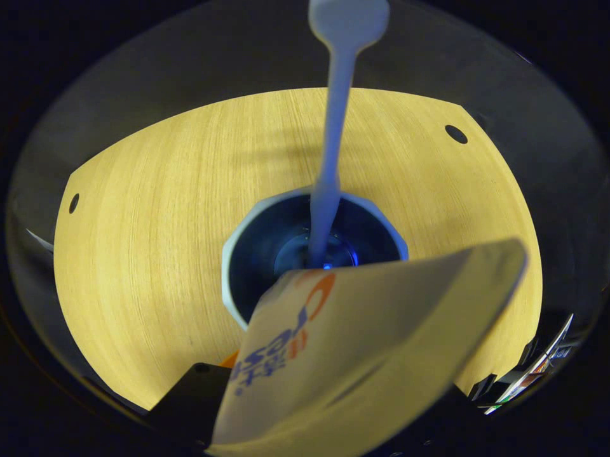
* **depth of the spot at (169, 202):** 19.4 cm
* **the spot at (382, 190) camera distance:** 18.2 cm
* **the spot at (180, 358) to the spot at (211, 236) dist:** 16.6 cm
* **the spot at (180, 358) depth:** 14.8 cm
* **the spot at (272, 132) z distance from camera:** 20.9 cm
